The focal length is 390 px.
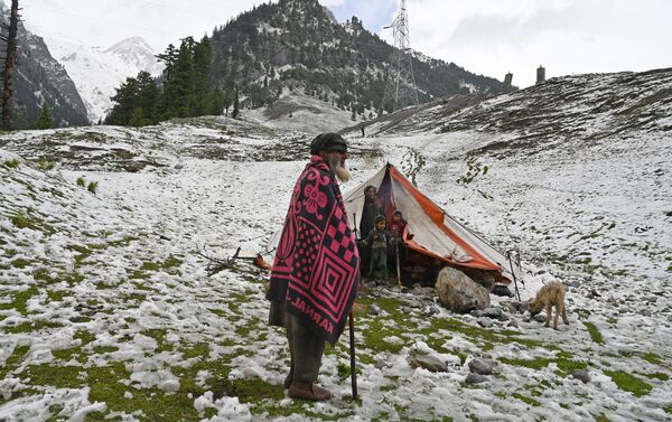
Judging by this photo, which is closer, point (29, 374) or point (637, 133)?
point (29, 374)

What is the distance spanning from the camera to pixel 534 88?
48.4m

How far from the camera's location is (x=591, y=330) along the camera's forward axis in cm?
676

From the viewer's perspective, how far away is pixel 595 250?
1219 cm

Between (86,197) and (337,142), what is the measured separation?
10085mm

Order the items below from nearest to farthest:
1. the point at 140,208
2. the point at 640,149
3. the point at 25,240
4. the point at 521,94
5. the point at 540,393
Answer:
1. the point at 540,393
2. the point at 25,240
3. the point at 140,208
4. the point at 640,149
5. the point at 521,94

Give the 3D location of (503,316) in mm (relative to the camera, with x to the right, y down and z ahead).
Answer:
(3108, 1954, 7258)

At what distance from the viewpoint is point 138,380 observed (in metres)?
3.77

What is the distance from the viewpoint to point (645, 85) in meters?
33.5

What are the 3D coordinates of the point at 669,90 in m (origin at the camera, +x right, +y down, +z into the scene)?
(24.20, -8.78, 28.39)

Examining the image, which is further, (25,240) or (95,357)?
(25,240)

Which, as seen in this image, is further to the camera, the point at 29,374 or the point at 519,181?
the point at 519,181

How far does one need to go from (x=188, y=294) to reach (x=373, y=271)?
4429 millimetres

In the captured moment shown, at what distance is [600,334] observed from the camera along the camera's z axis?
21.7ft

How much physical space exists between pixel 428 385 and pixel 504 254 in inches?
288

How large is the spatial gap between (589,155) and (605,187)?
6737mm

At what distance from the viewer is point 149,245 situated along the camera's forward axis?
902 cm

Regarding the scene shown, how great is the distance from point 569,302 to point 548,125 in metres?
29.8

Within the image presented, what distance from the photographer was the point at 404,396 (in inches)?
159

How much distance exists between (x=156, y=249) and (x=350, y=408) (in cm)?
681

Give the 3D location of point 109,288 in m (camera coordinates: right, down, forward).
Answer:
(-3.48, 1.18, 5.99)

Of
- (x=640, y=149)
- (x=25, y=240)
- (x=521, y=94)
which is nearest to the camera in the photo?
(x=25, y=240)

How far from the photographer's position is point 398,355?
5090 mm
